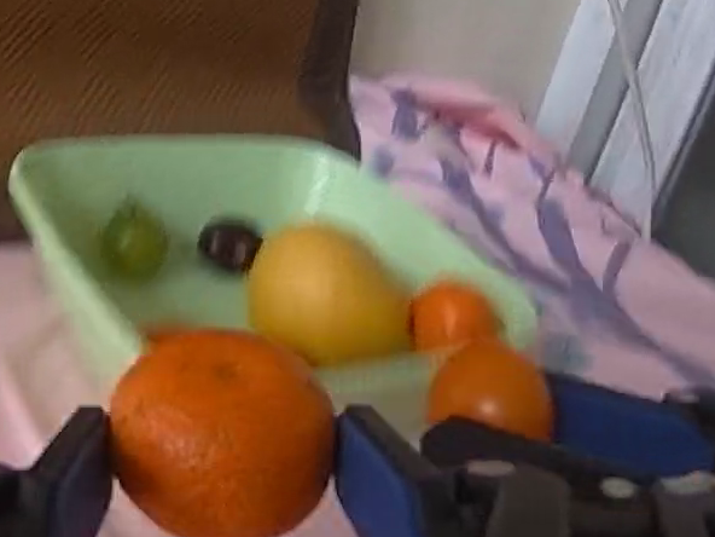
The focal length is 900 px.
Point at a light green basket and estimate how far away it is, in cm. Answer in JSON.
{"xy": [65, 186], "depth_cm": 38.0}
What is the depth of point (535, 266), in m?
0.50
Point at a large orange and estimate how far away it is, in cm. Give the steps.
Position in the image: (219, 421)
Edge pixels: (111, 439), (332, 439)
Size in the image = 332 - 111 = 221 px
Actual size ≈ 3.5 cm
Distance from the camera = focal length * actual size / size in the image = 900 * 3.5 / 221 = 14.3 cm
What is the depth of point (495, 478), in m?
0.11
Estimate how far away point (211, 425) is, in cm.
13.5
